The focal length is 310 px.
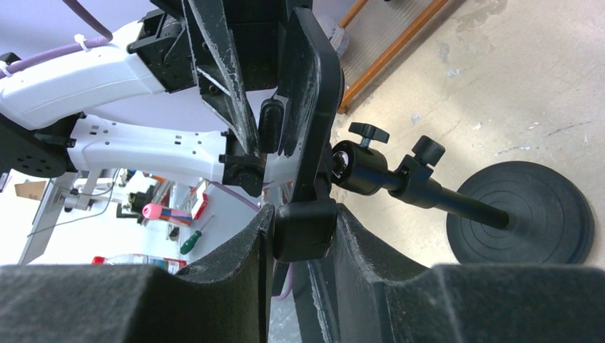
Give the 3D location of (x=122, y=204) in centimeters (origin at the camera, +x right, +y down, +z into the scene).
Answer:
(-94.0, 14.1, 155.4)

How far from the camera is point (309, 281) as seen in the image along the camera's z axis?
17.85 inches

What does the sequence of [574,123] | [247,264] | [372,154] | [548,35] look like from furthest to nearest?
[548,35]
[574,123]
[372,154]
[247,264]

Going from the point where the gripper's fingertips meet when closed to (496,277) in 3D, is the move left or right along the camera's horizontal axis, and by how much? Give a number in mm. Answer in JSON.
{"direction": "right", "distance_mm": 22}

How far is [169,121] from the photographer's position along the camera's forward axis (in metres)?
0.731

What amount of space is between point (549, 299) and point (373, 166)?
0.143m

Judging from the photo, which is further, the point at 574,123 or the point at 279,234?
the point at 574,123

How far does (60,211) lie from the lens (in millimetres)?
1032

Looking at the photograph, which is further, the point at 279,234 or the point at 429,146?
the point at 429,146

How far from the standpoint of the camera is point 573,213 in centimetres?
23.8

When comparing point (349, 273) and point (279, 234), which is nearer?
point (349, 273)

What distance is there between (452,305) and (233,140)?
0.457m

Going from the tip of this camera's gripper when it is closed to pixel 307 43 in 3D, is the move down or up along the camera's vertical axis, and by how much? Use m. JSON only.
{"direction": "up", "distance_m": 0.063}

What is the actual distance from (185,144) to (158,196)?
3.994ft

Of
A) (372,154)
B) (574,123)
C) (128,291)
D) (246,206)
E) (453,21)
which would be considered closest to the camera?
(128,291)

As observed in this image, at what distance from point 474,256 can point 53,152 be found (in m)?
0.488

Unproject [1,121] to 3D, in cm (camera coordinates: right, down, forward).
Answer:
(-32.9, -5.9, 32.9)

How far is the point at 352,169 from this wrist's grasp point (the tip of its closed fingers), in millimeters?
36

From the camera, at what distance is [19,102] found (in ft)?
1.060

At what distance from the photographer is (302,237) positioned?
0.125m

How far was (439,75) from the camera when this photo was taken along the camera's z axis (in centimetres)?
39.0

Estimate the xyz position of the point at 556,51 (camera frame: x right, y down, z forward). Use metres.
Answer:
(0.236, -0.120, 0.292)

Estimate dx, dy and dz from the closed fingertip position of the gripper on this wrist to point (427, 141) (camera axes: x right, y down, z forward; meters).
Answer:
(0.075, -0.037, 0.041)

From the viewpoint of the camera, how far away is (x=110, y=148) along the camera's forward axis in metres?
0.404

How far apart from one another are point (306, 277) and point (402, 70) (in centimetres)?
33.2

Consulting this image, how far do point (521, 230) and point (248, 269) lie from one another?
0.881 ft

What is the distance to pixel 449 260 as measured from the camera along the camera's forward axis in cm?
31.1
